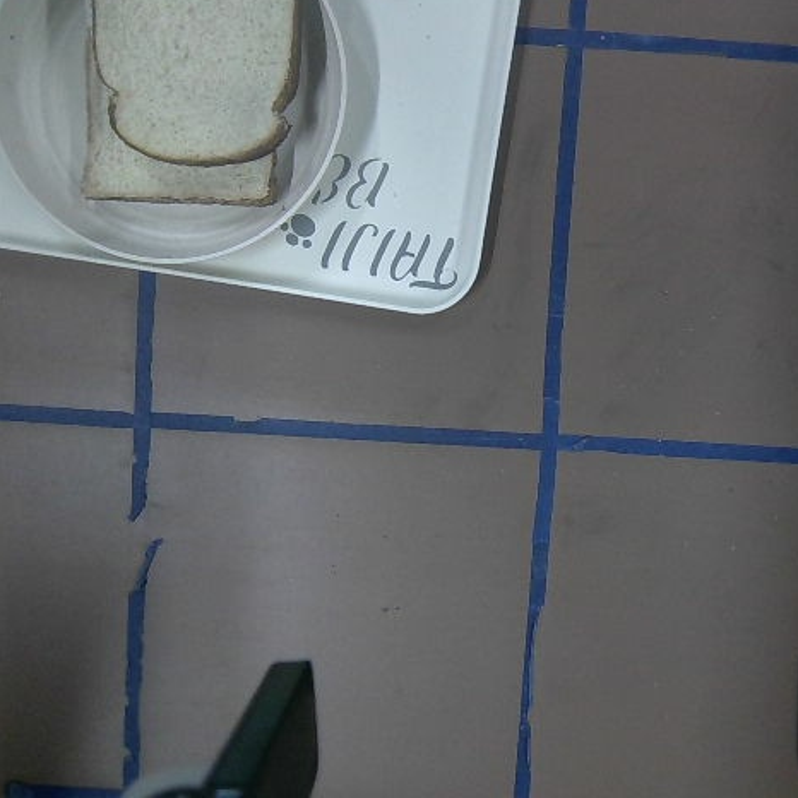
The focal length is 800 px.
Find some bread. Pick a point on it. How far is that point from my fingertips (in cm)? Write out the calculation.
Where the fingertips would meet: pixel (551, 673), depth ~ 16.0 cm
Bread: pixel (194, 52), depth ~ 42.0 cm
Ahead = object depth - fingertip depth = 42.0 - 16.0 = 26.0 cm
Right of the fingertips ~ -17.0 cm
Down from the fingertips ~ -23.5 cm
Straight-line distance = sqrt(ahead**2 + right**2 + down**2) = sqrt(26.0**2 + (-17.0)**2 + (-23.5)**2) = 39.0 cm
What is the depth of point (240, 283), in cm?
46.8
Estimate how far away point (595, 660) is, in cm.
49.4
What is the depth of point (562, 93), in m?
0.468
